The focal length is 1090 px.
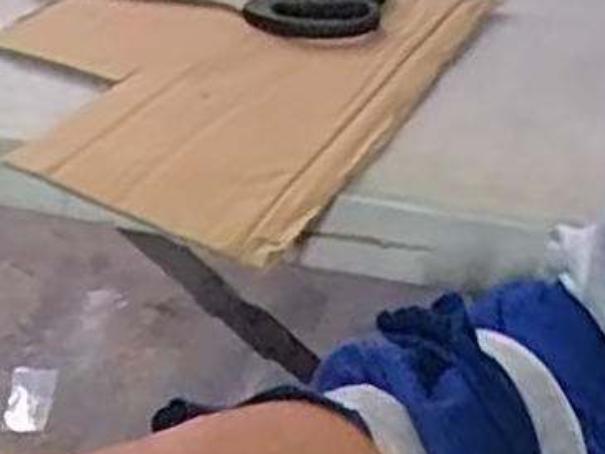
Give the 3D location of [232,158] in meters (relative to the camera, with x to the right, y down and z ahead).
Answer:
(-0.027, -0.027, 0.432)

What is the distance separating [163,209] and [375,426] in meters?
0.13

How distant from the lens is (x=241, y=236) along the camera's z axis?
0.39m

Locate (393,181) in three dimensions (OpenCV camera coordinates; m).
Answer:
(0.034, -0.018, 0.431)

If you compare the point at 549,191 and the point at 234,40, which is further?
the point at 234,40

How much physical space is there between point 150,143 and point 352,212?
0.09 metres

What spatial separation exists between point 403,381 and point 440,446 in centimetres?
2.2

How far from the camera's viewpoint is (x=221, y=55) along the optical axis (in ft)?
1.67

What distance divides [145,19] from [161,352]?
1.01m

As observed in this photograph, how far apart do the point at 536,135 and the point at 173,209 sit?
15.6 cm

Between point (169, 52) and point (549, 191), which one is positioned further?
point (169, 52)

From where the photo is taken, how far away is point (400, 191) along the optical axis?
428 mm

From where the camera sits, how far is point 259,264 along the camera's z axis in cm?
38.7

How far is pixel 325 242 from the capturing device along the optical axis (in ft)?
1.42

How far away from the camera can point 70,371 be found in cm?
147.9

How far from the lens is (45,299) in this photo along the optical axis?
5.210 feet

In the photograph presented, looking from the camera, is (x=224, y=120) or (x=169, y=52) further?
(x=169, y=52)

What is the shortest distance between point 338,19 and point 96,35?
4.64 inches

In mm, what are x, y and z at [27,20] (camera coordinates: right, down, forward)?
(-137, -104, 534)

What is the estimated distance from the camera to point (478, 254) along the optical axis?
42.8 cm

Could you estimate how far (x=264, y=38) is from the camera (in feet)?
1.71
